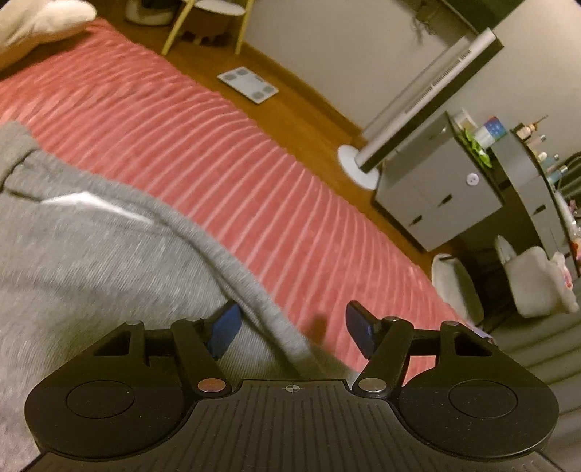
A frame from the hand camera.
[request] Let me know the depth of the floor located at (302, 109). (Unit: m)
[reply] The depth is 1.309 metres.
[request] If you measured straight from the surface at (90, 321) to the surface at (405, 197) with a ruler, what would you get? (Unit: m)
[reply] The distance is about 1.165 metres.
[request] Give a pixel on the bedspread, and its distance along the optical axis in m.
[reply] (225, 153), 0.205 metres
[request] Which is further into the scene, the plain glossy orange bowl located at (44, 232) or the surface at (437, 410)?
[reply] This photo doesn't show any plain glossy orange bowl.
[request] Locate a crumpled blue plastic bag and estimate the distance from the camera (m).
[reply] I can't find the crumpled blue plastic bag in this picture.
